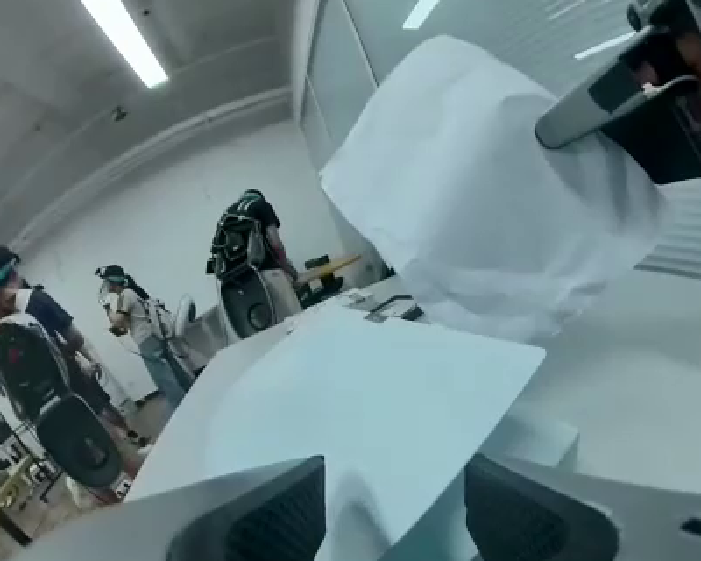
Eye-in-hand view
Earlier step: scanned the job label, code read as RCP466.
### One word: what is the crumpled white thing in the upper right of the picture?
paper

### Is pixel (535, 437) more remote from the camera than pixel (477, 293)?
nope

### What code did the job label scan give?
RCP466

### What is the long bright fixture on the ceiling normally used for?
It is used to light up the room.

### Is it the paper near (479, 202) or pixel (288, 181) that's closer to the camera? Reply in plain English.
Out of the paper near (479, 202) and pixel (288, 181), closest to the camera is the paper near (479, 202).

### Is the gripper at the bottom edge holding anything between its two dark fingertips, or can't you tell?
can't tell for sure

